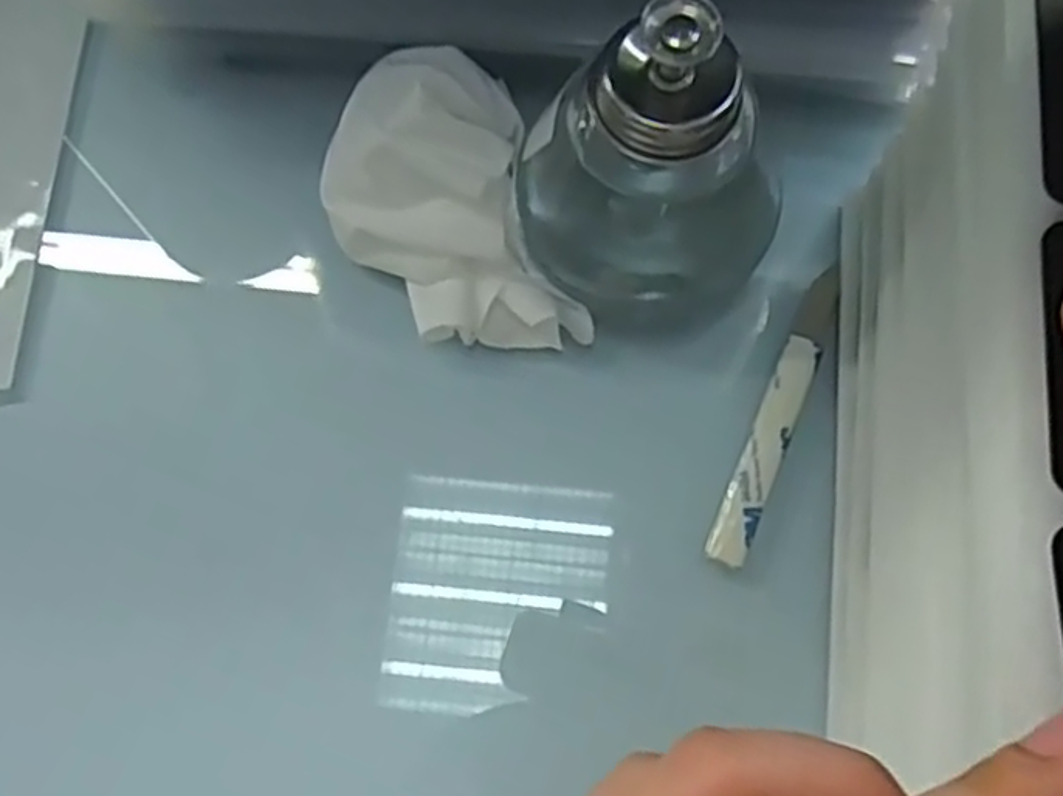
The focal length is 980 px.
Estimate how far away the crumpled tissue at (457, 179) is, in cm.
30.7
